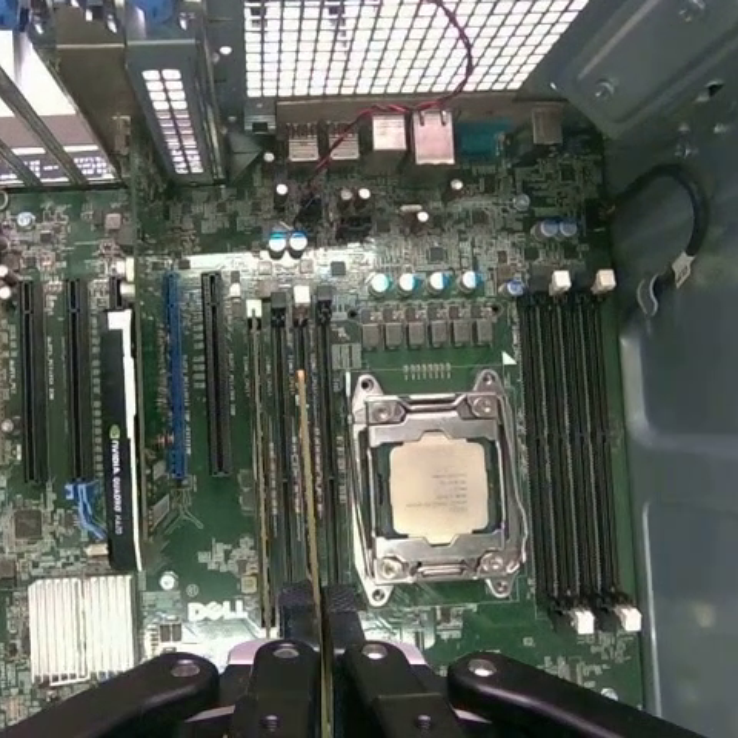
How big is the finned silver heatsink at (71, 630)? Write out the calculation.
Actual size ~ 4.4 cm
Endpoints: (29, 632), (133, 628)
Size in pixels = sqrt((133 - 29)**2 + (632 - 628)**2) = 104 px
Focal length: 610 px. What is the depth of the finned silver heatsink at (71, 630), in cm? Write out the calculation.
Depth = focal length * actual size / size in pixels = 610 * 4.4 / 104 = 25.8 cm
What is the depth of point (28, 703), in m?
0.265
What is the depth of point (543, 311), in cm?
27.7
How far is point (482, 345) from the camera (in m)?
0.279
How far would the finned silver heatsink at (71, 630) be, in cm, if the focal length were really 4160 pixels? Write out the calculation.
Depth = focal length * actual size / size in pixels = 4160 * 4.4 / 104 = 176.0 cm
